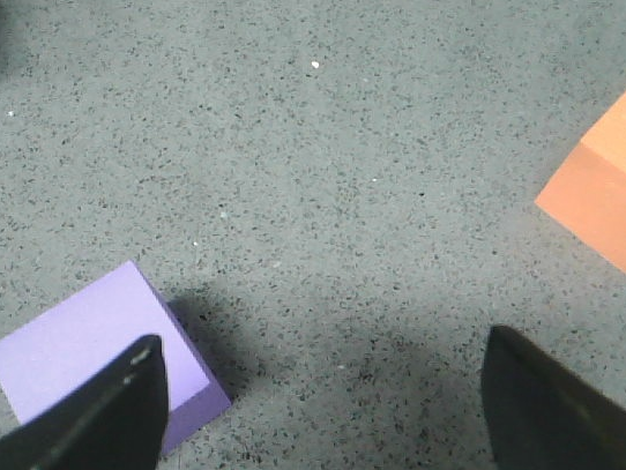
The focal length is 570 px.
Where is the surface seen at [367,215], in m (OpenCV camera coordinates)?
(0.029, -0.011, 0.303)

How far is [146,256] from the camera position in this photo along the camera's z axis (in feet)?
0.962

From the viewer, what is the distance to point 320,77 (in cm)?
33.8

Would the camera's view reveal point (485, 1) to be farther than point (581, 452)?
Yes

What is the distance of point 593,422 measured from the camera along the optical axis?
0.080 m

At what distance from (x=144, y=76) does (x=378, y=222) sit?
164 mm

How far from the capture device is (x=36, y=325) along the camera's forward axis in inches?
8.58

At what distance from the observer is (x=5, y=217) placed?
0.301 m

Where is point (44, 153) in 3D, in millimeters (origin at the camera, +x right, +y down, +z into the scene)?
(-147, -45, 316)

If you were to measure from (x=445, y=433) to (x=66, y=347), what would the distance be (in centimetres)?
16.5

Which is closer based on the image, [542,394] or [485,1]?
[542,394]

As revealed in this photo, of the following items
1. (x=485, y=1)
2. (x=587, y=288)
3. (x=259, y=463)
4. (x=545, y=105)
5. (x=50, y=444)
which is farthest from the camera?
(x=485, y=1)

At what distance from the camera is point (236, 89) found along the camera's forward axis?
1.096 ft

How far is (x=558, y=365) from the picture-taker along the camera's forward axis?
0.321 feet

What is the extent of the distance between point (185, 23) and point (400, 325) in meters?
0.226

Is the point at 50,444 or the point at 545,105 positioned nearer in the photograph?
the point at 50,444

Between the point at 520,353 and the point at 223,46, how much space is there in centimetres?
29.5

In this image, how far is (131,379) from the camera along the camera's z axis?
3.81 inches

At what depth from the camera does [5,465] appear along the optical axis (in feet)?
0.237

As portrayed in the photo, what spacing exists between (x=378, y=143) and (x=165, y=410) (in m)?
0.233

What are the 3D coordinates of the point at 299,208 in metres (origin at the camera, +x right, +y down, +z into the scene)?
(-0.007, -0.014, 0.305)

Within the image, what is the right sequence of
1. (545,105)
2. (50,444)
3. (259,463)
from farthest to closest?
(545,105) → (259,463) → (50,444)

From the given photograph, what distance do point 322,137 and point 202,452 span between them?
6.82 inches
